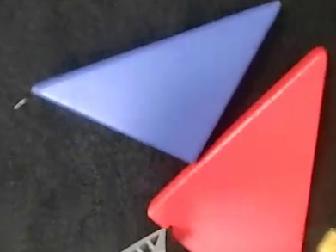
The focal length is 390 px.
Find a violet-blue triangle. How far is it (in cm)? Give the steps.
Pixel: (161, 88)
Endpoints: (154, 42), (195, 160)
Size in the image = √((195 - 154)² + (160 - 42)²) = 125 px
Physical size ≈ 3.4 cm
Depth = focal length × physical size / size in the image = 390 × 3.4 / 125 = 10.6 cm
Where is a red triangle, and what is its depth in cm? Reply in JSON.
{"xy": [247, 182], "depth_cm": 11.8}
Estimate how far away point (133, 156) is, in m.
0.119
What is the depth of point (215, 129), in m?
0.114
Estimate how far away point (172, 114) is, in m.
0.107
